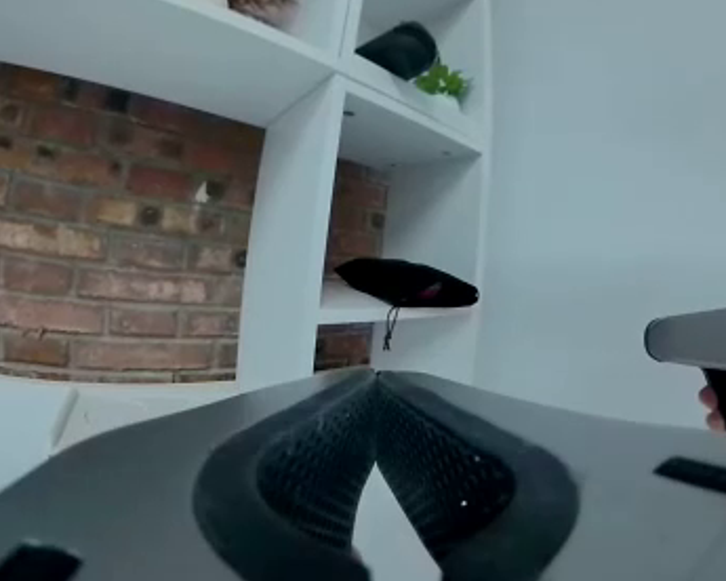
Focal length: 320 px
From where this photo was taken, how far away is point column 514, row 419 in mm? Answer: 78
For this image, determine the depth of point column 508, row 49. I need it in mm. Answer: 556
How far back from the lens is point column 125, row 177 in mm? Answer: 410
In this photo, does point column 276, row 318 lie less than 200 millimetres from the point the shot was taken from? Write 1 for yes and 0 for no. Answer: 0
